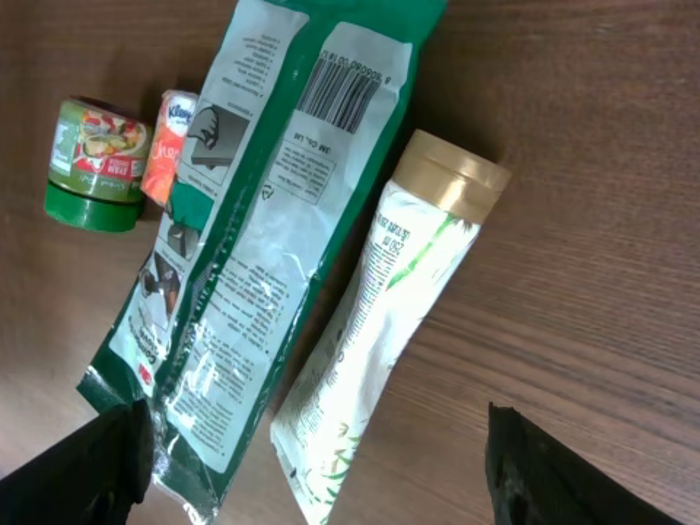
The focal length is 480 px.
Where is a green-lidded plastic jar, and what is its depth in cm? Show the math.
Position in the image: (101, 146)
Opposite edges: (89, 229), (107, 105)
Size in pixels = sqrt((107 - 89)^2 + (229 - 105)^2) = 125 px
True size ≈ 8.6 cm
Depth = focal length * true size / size in pixels = 480 * 8.6 / 125 = 33.0 cm
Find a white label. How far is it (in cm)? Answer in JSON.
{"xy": [419, 242], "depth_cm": 20.3}
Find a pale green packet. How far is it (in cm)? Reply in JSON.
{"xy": [305, 94], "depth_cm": 23.3}
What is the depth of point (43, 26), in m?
0.453
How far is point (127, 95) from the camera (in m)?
0.386
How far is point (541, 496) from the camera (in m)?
0.074
